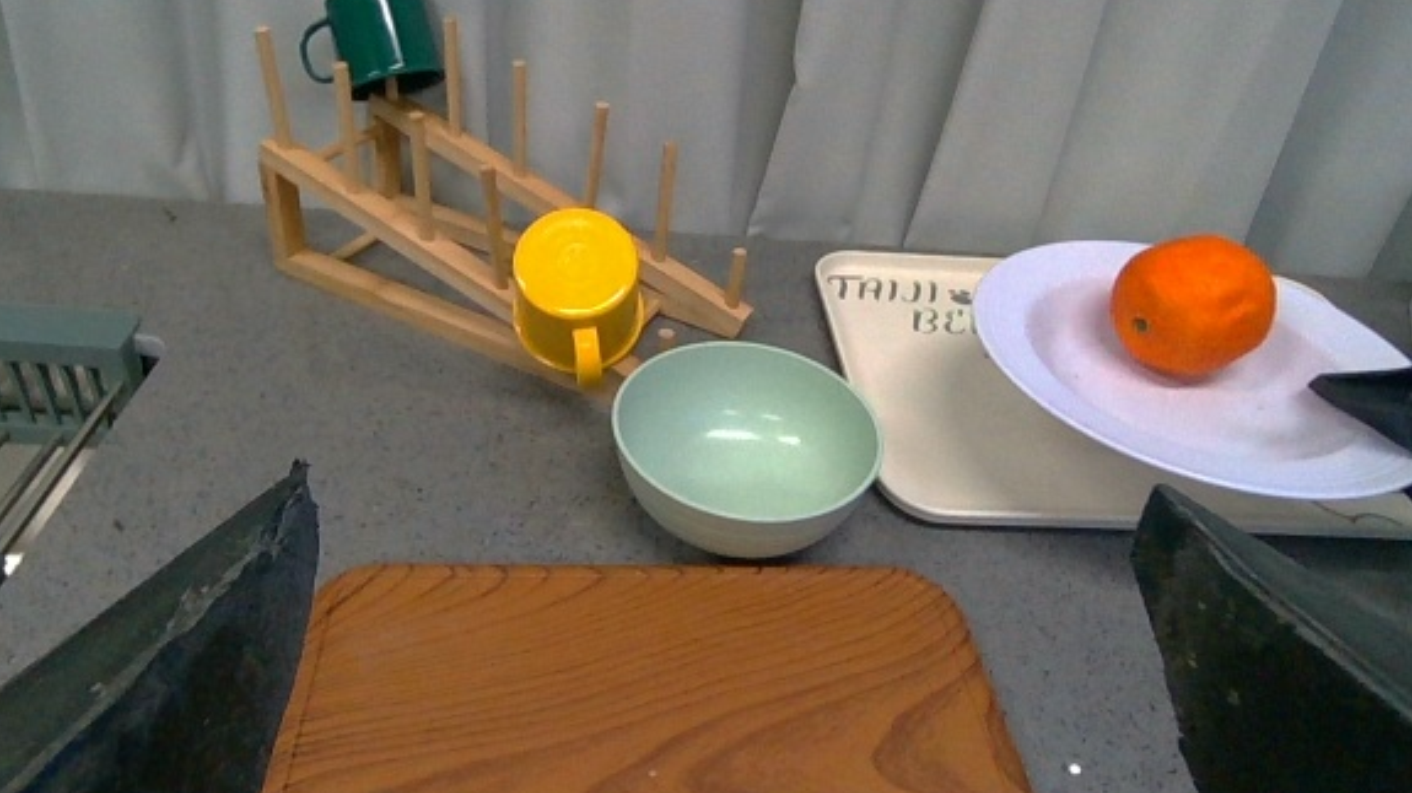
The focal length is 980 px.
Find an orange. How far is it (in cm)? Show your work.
Pixel: (1194, 300)
Endpoints: (1164, 245), (1224, 366)
Apparent size = sqrt((1224 - 1164)^2 + (366 - 245)^2) = 135 px
True size: about 7.2 cm
Depth = focal length * true size / apparent size = 980 * 7.2 / 135 = 52.3 cm
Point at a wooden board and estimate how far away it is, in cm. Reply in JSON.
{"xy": [526, 735], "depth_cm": 39.5}
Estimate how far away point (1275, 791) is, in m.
0.080
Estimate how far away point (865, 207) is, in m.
0.770
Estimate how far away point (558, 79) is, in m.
0.717
